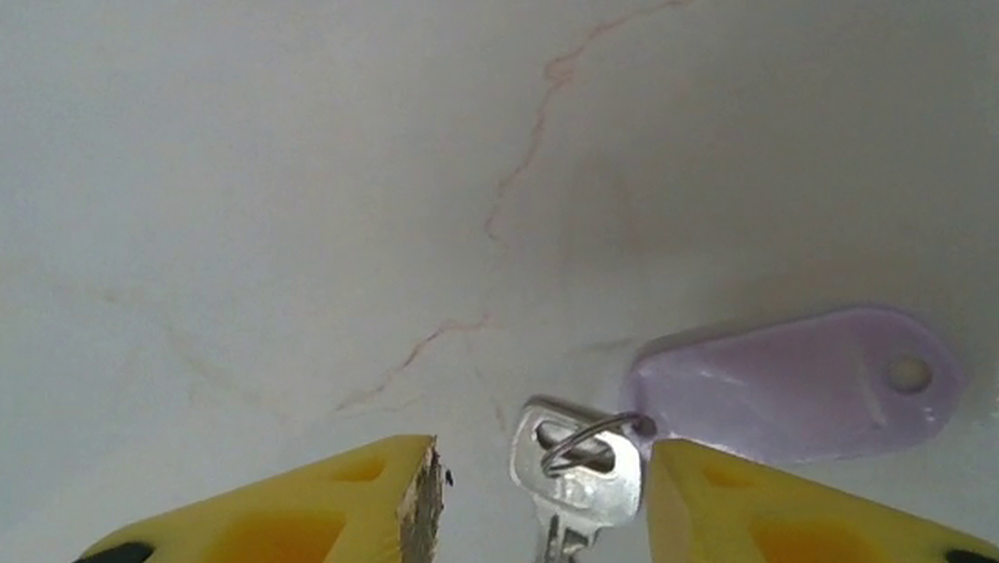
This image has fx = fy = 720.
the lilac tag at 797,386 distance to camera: 105 mm.
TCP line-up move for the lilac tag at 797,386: Right 37 mm, up 3 mm.
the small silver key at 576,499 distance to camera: 126 mm.
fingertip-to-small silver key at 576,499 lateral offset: Right 6 mm.
